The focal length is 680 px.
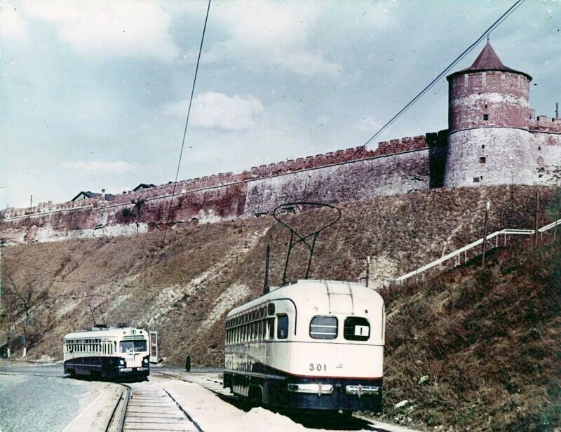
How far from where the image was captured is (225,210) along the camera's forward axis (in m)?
65.2

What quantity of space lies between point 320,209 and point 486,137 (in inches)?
578

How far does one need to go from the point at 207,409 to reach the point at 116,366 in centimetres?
1364

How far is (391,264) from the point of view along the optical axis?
1596 inches

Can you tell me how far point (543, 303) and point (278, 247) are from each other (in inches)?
1363

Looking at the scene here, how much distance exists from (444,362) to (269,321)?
15.2 ft

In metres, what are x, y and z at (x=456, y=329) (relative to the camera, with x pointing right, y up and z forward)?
(4.69, -3.02, 18.20)

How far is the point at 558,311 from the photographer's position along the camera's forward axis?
15.6 metres

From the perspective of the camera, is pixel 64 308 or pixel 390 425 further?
pixel 64 308

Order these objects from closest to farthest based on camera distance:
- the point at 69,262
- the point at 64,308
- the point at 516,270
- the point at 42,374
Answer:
the point at 516,270, the point at 42,374, the point at 64,308, the point at 69,262

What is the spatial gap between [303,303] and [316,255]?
31.0 m

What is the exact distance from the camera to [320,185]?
55.7 m

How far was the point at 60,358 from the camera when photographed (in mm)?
52938

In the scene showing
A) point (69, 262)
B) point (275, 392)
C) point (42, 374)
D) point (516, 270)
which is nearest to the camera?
point (275, 392)

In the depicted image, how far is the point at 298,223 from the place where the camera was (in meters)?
52.5

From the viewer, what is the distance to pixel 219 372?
118 ft

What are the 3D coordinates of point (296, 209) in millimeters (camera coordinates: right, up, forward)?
(1310, 553, 56594)

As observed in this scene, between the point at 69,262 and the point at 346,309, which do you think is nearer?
the point at 346,309

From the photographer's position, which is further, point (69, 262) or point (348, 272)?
point (69, 262)

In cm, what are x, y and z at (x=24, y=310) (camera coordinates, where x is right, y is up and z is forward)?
(-2328, -857, 6194)

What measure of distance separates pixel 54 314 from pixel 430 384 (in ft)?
162

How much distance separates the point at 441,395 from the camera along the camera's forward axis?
15125 mm

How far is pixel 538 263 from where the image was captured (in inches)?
730
